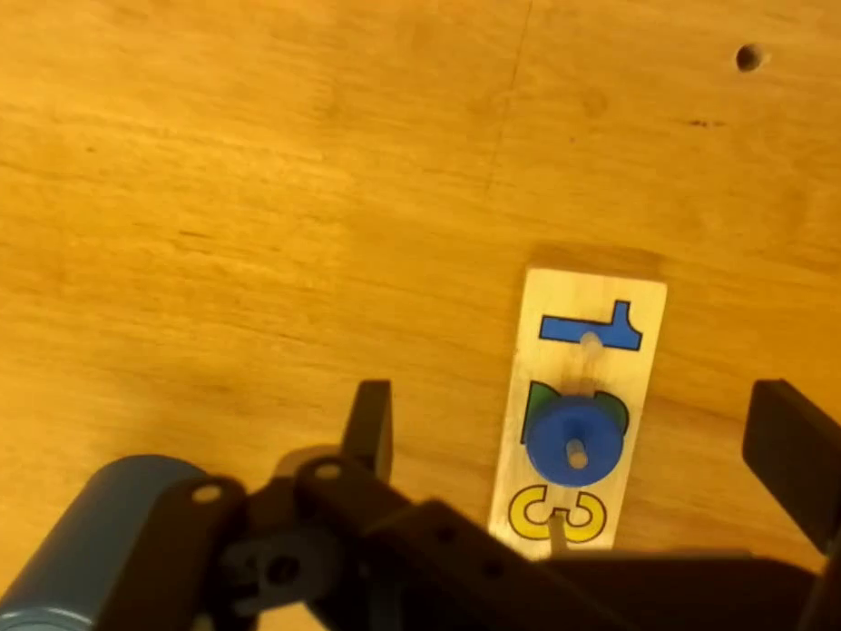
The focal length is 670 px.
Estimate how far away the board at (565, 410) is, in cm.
27.0
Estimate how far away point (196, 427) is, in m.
0.286
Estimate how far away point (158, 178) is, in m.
0.255
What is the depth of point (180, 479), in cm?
28.3
